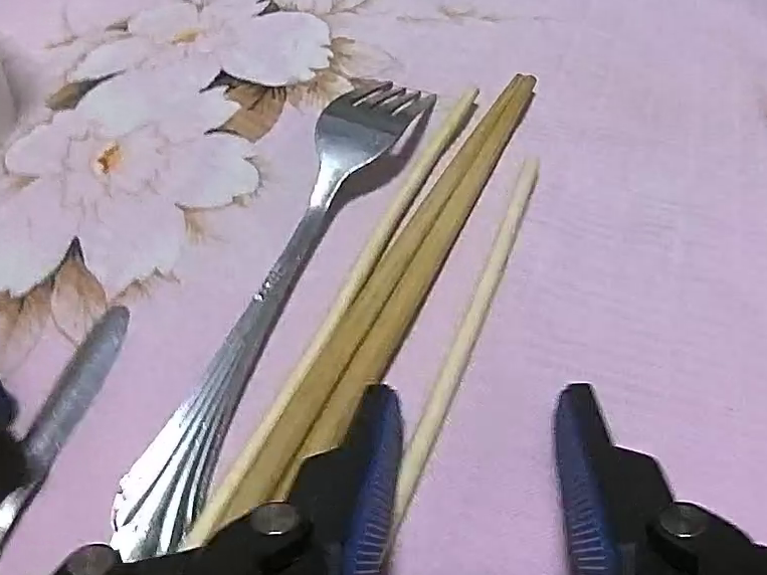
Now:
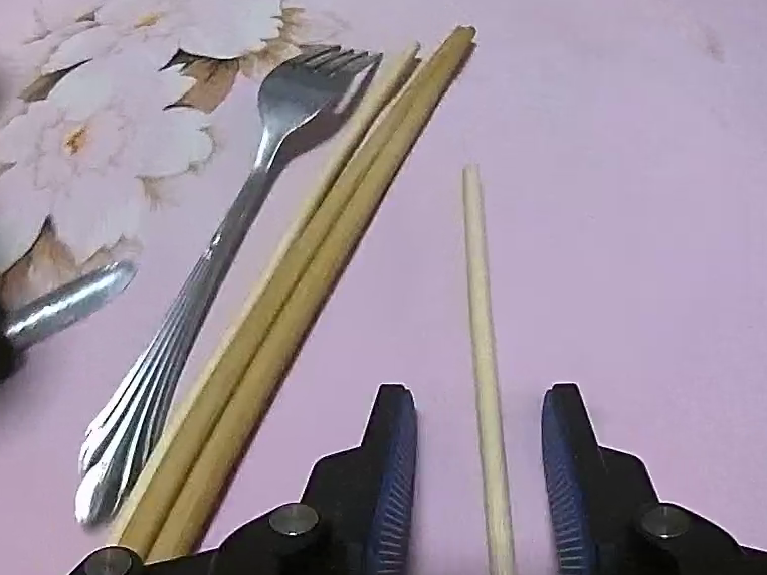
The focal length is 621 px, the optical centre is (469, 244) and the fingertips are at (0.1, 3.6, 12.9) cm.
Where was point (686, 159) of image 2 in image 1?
[746, 224]
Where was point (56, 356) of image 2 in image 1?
[84, 398]
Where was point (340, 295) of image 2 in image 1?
[408, 352]
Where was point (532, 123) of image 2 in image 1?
[596, 180]
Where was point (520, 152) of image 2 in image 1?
[586, 209]
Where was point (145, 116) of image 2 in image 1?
[185, 139]
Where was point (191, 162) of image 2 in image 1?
[236, 194]
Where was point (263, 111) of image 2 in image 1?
[320, 147]
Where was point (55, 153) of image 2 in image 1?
[84, 170]
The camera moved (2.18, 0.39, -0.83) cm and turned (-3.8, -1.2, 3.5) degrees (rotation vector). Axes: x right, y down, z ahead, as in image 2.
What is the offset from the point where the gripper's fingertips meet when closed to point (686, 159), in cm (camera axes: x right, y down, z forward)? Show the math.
Same point in image 1: (746, 224)
Lens distortion: too large to triangulate
Estimated depth ≈ 18.7 cm
Right of the camera ≈ 6.9 cm
Down from the camera ≈ -2.7 cm
From the fingertips = (right, down, depth) − fingertips = (6.9, -2.7, 18.7) − (0.1, 3.6, 12.9) = (6.8, -6.3, 5.8) cm
If I closed now, would that point be between the fingertips? no
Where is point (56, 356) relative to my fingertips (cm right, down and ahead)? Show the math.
Same point in image 1: (84, 398)
Lens distortion: too large to triangulate
Estimated depth ≈ 13.3 cm
Right of the camera ≈ -10.7 cm
Down from the camera ≈ 2.9 cm
From the fingertips = (right, down, depth) − fingertips = (-10.7, 2.9, 13.3) − (0.1, 3.6, 12.9) = (-10.8, -0.7, 0.4) cm
If I closed now, would that point be between the fingertips? no
